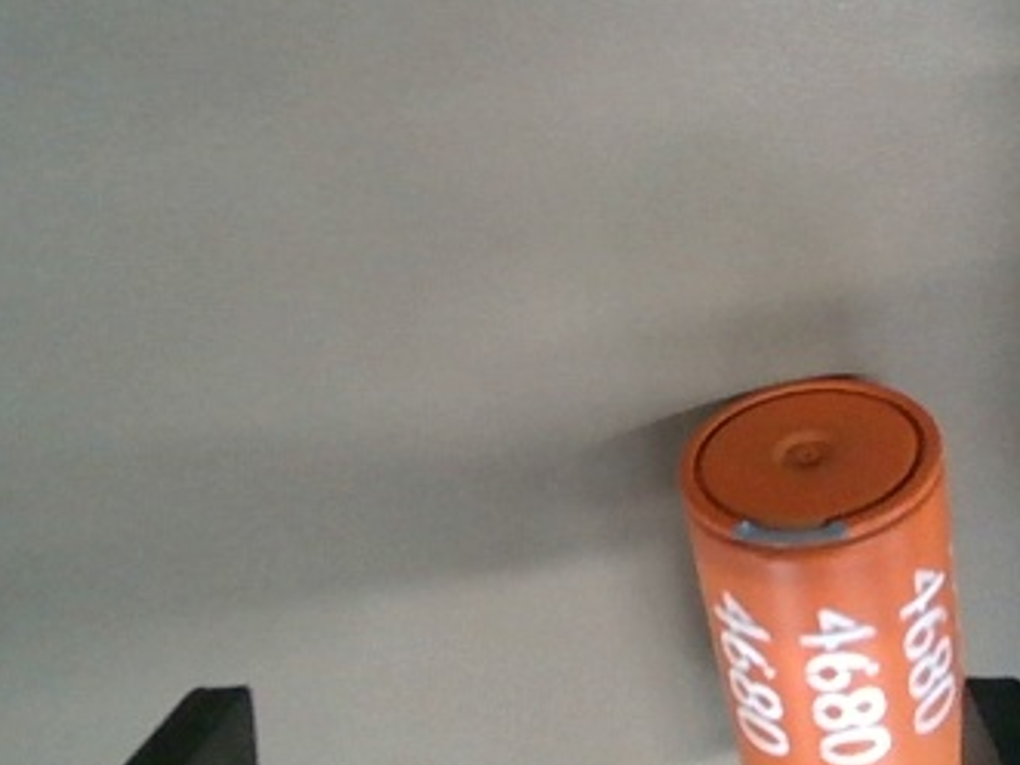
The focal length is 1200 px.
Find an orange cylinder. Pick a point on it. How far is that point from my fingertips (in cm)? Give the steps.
Where the fingertips would meet: at (615, 709), depth: about 16.4 cm
Orange cylinder: at (833, 618), depth: about 19.3 cm
Forward = object depth - fingertip depth = 19.3 - 16.4 = 2.9 cm
Right of the fingertips: about 3.3 cm
Down from the fingertips: about -0.4 cm
Total distance = sqrt(forward^2 + right^2 + down^2) = sqrt(2.9^2 + 3.3^2 + (-0.4)^2) = 4.4 cm
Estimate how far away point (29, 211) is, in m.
0.19
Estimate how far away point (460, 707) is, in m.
0.24
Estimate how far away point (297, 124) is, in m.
0.19
